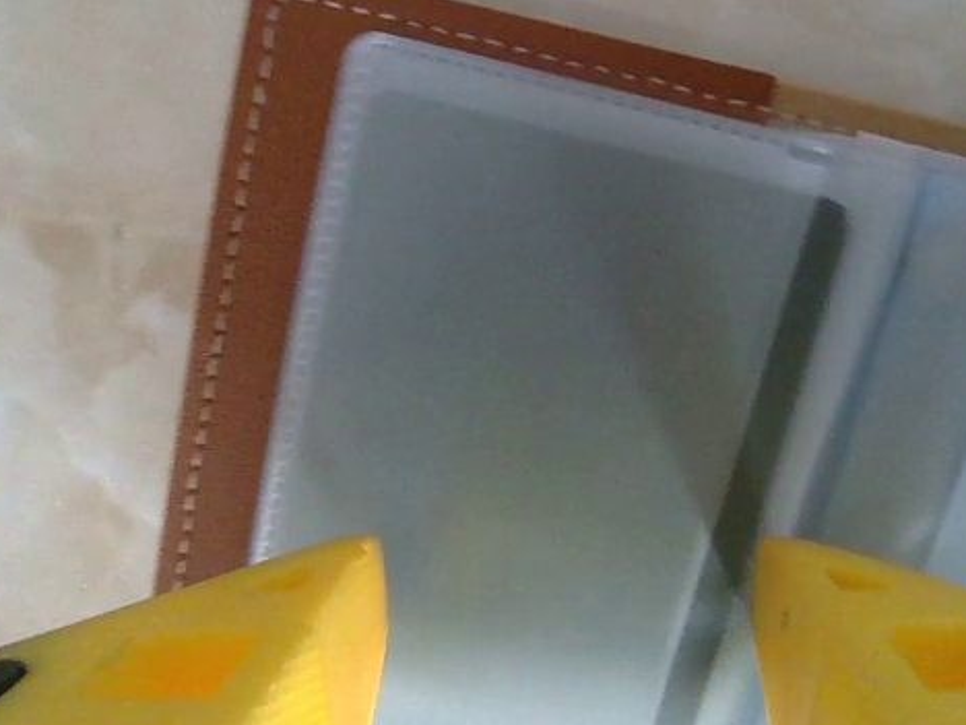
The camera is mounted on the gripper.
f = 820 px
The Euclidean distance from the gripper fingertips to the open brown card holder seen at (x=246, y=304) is 5.0cm.
